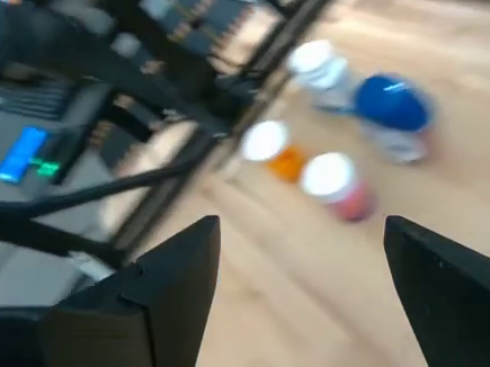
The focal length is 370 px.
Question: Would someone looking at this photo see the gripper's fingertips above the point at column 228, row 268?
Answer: yes

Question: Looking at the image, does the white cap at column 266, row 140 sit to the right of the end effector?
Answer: no

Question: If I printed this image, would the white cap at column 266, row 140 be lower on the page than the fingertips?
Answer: no

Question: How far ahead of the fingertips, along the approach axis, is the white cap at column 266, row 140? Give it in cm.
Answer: 25.9 centimeters

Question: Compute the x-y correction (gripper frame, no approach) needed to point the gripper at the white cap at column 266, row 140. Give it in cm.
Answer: left by 1.5 centimeters, down by 4.9 centimeters

